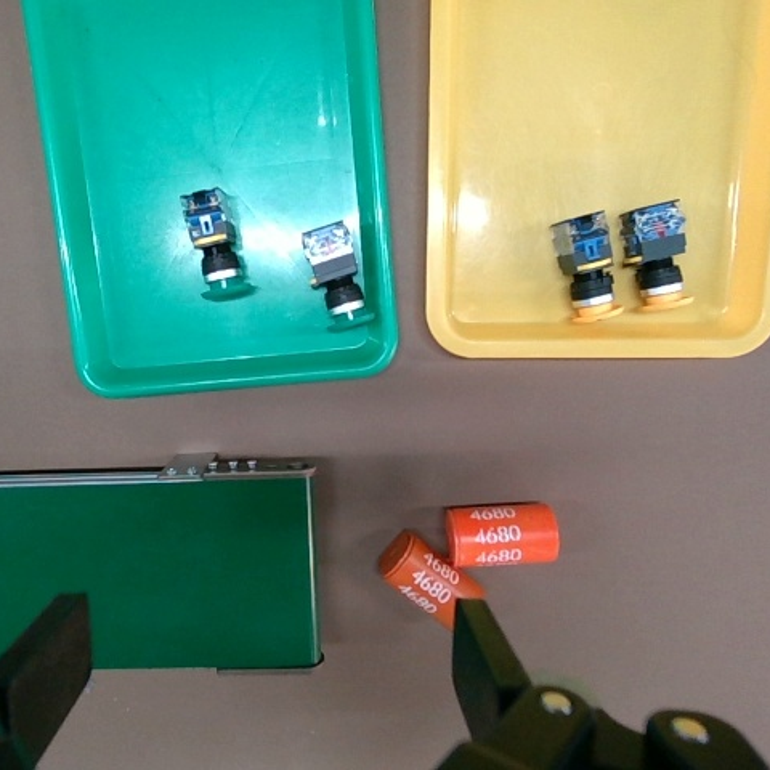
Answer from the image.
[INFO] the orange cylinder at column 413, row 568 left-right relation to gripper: right
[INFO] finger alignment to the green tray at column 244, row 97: left by 0.043 meters, then up by 0.245 meters
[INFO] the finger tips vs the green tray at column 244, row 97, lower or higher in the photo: lower
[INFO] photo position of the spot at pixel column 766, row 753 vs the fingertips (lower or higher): lower
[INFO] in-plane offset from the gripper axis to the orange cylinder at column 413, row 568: right by 0.088 meters, then down by 0.120 meters
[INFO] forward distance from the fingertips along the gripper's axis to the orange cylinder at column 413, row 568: 0.313 meters
